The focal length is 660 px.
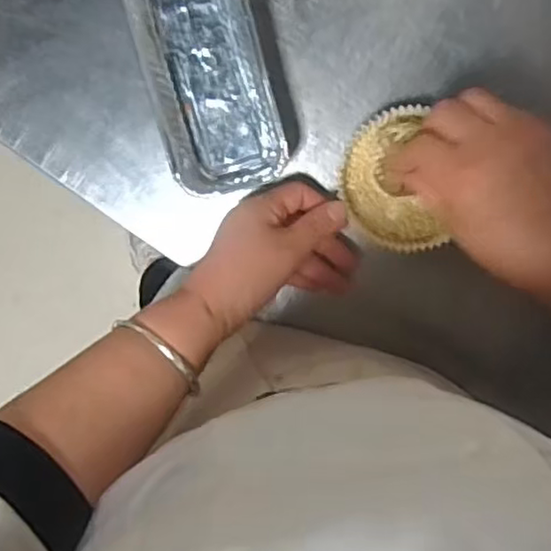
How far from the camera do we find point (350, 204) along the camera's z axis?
47.6 centimetres

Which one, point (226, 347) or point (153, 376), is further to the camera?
point (226, 347)

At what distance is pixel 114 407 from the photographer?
0.361m

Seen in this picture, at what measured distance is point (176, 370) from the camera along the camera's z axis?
388 mm

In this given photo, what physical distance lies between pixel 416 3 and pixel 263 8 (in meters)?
0.110

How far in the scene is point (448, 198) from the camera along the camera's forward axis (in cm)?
36.6

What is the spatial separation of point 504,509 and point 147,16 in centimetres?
38.9

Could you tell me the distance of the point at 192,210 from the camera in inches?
19.17

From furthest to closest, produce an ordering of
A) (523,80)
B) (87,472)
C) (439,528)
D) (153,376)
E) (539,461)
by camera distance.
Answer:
1. (523,80)
2. (153,376)
3. (87,472)
4. (539,461)
5. (439,528)

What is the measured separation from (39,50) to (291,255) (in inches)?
9.59

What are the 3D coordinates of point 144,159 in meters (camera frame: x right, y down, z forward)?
(-0.097, -0.087, 0.488)

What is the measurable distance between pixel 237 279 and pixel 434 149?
14.0cm

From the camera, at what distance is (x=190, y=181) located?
1.565ft

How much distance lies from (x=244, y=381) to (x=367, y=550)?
22.7 centimetres

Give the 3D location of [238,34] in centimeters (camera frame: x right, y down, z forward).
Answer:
(-2.7, -17.5, 46.7)

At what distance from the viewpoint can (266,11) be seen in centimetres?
46.4

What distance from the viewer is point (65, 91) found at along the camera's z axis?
478mm

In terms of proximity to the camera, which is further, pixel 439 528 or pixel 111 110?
pixel 111 110

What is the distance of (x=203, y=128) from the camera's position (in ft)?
1.571

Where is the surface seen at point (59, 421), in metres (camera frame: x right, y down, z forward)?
(-0.109, 0.073, 0.343)

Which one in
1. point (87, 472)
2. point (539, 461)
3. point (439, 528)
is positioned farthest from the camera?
point (87, 472)

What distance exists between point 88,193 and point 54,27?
4.89 inches

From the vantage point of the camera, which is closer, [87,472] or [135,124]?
[87,472]
